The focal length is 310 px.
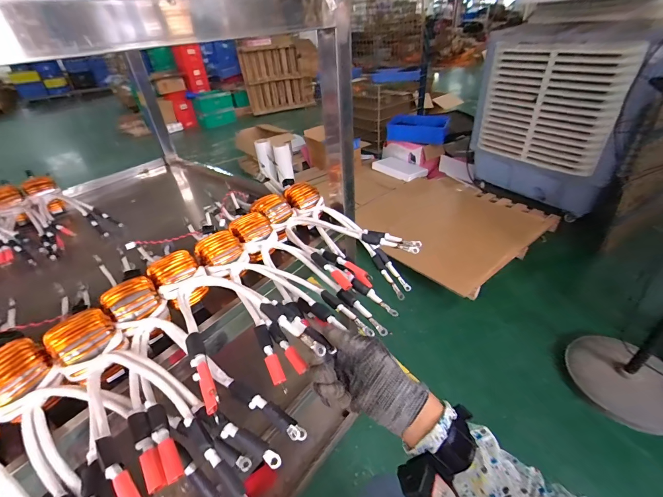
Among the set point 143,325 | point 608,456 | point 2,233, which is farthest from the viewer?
point 608,456

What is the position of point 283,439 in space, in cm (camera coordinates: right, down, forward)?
(-14.2, 57.0, 93.0)

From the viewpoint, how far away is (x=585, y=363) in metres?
1.432

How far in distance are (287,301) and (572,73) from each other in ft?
7.236

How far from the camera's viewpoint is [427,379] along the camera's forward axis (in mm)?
1514

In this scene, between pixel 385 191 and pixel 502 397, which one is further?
pixel 385 191

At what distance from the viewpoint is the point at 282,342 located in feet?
1.284

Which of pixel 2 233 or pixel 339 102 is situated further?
pixel 2 233

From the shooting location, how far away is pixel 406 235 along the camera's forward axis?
7.756ft

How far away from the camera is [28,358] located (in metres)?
0.360

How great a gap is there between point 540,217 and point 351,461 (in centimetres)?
215.0

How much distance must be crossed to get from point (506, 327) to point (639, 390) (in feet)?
1.806

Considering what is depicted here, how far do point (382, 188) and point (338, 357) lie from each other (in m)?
2.298

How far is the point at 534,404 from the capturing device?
4.498 feet

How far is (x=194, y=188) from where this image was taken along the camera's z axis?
1112mm

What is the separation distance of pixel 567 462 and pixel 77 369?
5.453ft

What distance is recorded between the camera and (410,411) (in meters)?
0.318

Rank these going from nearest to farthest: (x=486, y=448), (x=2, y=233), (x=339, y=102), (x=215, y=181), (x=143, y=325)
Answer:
(x=486, y=448)
(x=143, y=325)
(x=339, y=102)
(x=2, y=233)
(x=215, y=181)

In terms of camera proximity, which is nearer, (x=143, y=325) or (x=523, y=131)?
(x=143, y=325)

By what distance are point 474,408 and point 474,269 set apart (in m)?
0.890

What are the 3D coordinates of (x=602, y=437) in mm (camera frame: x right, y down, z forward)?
(1097, 765, 1261)

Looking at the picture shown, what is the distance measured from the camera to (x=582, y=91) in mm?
1995

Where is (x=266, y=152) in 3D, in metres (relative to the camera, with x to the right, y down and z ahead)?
(-0.501, -0.738, 2.382)
